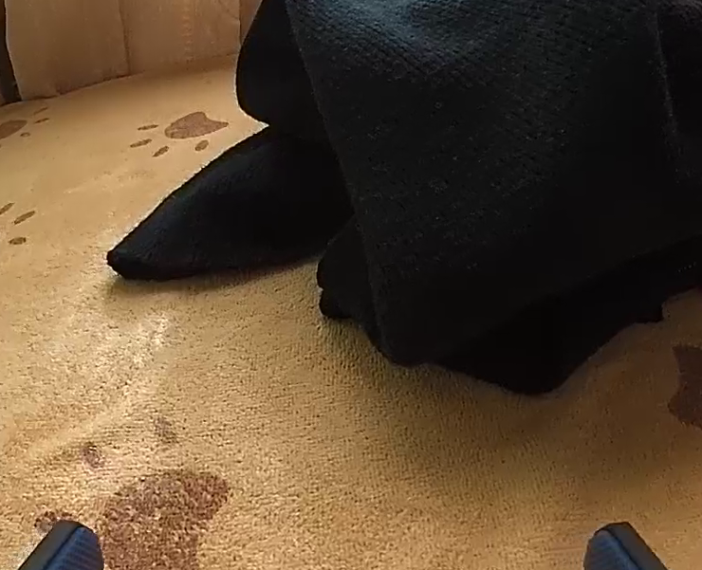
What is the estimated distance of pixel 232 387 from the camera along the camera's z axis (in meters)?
0.192

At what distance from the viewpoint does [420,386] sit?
7.50 inches

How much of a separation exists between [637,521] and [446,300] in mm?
87

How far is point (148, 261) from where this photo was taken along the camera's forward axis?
0.233 m

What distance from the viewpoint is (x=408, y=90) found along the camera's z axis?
17.2cm

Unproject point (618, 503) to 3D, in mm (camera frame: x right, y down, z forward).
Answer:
(80, 62, 151)

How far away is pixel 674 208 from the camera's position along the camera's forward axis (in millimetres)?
142

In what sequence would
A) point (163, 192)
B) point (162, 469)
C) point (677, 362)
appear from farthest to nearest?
point (163, 192) → point (677, 362) → point (162, 469)

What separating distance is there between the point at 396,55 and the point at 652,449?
0.150 meters

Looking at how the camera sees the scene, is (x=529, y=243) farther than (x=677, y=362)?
No

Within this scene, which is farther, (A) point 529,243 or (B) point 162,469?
(B) point 162,469

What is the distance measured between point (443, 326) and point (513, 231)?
33 millimetres

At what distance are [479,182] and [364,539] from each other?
0.330 feet

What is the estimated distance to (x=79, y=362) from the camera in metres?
0.203

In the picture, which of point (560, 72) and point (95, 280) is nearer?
point (560, 72)

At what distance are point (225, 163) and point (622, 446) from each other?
0.671ft

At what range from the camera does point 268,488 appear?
6.30 inches

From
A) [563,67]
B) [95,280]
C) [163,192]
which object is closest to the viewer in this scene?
[563,67]

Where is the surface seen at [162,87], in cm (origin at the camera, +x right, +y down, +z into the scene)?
(-15.0, -16.3, 43.9)

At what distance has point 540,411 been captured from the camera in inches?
7.08

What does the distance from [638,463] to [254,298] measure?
15.3cm

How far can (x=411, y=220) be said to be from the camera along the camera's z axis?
16.0 centimetres

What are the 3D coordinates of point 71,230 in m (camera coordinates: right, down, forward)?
(-0.143, -0.031, 0.277)
